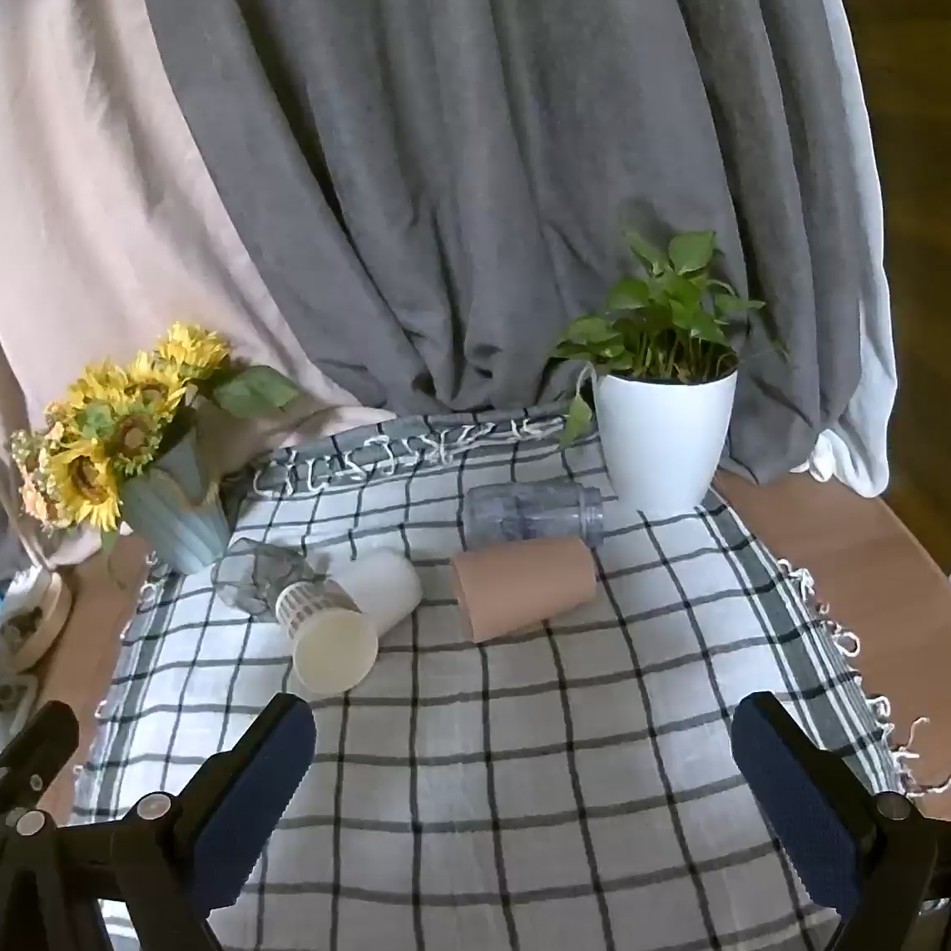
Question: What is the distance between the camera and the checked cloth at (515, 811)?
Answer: Approximately 30.9 cm.

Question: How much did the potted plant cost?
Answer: The photo can't show what the plant cost.

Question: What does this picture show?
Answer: Several cups and clear containers lie on their sides on a checked cloth, with a vase of sunflowers and a potted plant behind them and a gripper's two fingers in front.

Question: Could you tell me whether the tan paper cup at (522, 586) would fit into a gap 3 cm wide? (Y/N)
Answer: N

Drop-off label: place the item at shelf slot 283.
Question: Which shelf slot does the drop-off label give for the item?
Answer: The label gives shelf slot 283.

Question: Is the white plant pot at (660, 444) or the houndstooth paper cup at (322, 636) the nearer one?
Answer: The houndstooth paper cup is nearer the lens.

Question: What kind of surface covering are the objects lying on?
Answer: A fringed checked cloth

